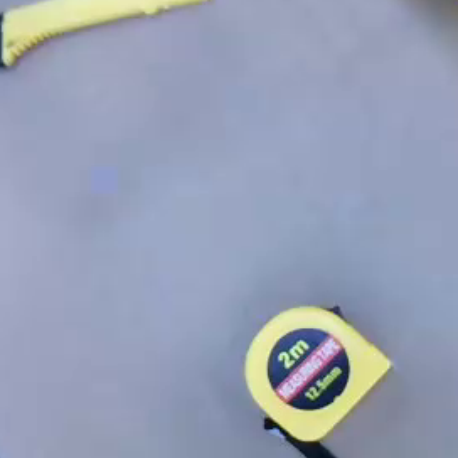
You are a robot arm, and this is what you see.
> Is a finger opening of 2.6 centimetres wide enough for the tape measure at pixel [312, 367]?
No
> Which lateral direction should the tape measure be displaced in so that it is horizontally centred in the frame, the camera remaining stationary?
left
